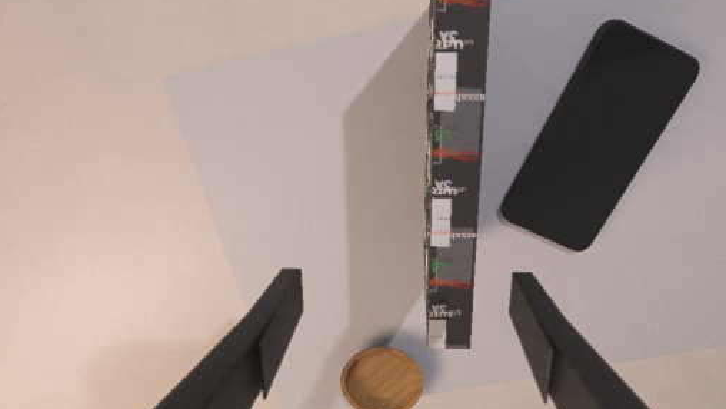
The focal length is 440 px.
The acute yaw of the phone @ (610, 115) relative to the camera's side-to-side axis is 67 degrees.
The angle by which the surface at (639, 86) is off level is 0 degrees.
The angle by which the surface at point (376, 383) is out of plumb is 90 degrees.
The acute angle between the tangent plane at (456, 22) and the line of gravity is 90 degrees.
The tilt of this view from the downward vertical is 20 degrees.
